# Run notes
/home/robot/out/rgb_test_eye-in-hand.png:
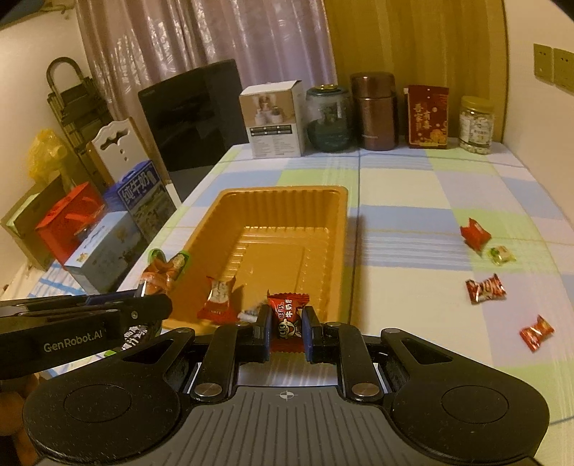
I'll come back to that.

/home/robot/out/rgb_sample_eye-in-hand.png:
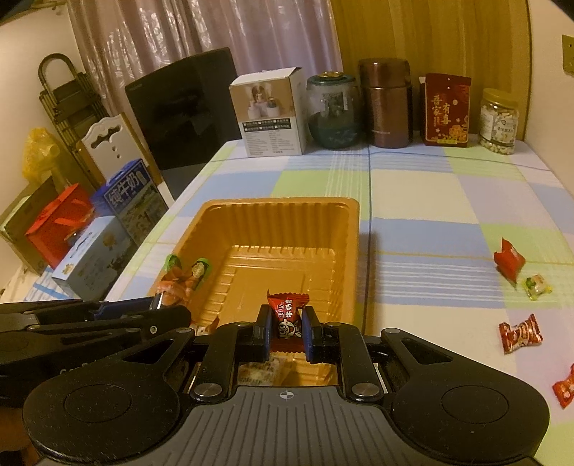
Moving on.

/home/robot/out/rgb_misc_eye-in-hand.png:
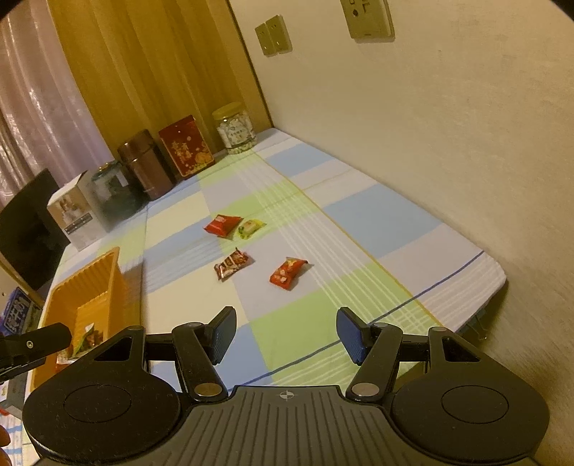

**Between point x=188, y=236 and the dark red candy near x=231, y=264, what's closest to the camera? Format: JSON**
{"estimate": "dark red candy near x=231, y=264"}

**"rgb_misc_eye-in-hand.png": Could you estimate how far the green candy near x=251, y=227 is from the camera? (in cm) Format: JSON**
{"estimate_cm": 44.4}

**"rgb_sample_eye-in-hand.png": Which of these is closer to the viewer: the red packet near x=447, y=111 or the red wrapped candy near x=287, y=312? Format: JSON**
{"estimate": "red wrapped candy"}

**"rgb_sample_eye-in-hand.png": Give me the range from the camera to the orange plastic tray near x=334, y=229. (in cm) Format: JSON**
{"estimate_cm": 33.7}

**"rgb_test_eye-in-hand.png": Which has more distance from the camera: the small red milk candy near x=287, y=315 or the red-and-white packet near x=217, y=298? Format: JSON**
{"estimate": "red-and-white packet"}

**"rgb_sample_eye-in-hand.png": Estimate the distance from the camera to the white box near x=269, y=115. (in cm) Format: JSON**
{"estimate_cm": 51.5}

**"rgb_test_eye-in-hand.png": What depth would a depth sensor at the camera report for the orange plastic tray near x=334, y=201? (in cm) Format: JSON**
{"estimate_cm": 40.5}

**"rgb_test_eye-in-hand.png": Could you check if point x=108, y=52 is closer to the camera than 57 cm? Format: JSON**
{"estimate": false}

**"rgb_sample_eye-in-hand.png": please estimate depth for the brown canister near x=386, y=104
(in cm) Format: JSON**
{"estimate_cm": 46.8}

